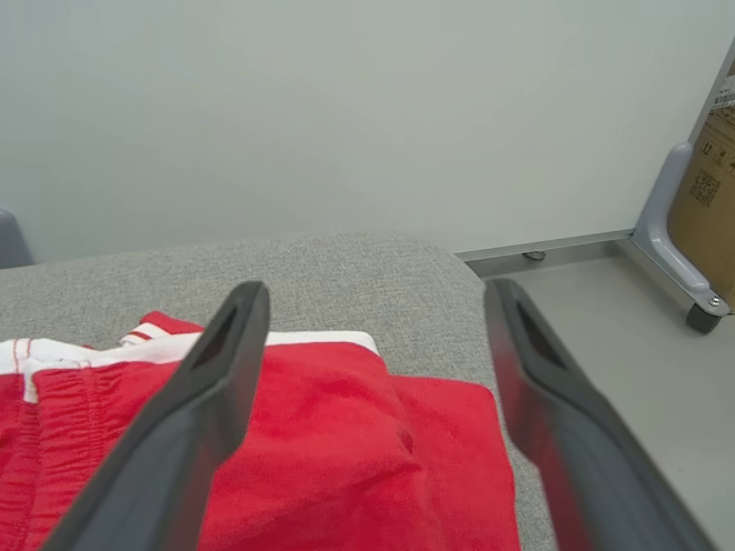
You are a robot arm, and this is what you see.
Relative to the camera, is the spot at (557,152) farther off than the spot at (75,79)? Return a boolean.
true
I need to know: is the spot at (72,441) nearer the camera than the spot at (368,36) is? Return a boolean.
true
Which is closer: the spot at (324,467), the spot at (457,48)?
the spot at (324,467)
how far away is the spot at (298,132) from the camera in this shot
No need to be exact.
61 cm
I want to know how far the spot at (457,48) is from the spot at (72,441). No need to be exact.
56 cm
How much distance lies between the spot at (75,79) and the spot at (557,152), point to point? No need to be exact.
60 cm
